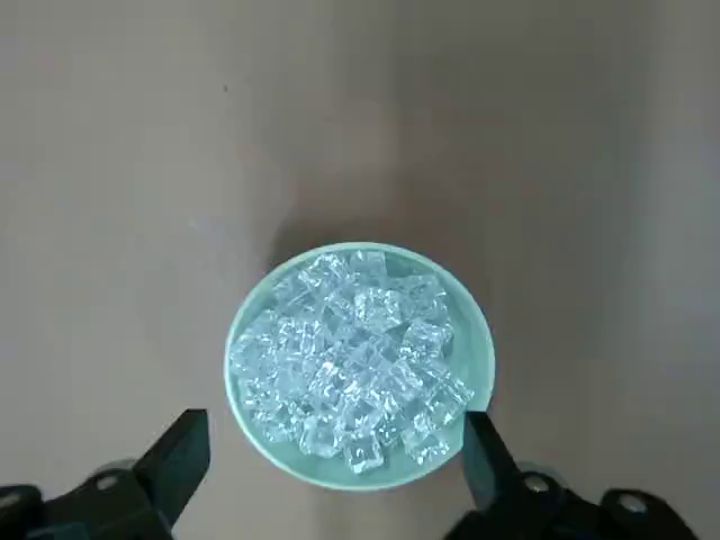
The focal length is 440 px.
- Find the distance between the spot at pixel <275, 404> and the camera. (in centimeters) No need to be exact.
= 23
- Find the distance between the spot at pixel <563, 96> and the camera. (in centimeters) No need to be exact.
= 24
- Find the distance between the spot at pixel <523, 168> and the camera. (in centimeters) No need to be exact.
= 25
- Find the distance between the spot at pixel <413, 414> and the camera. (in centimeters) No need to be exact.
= 23
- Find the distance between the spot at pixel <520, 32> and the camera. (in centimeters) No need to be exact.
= 23
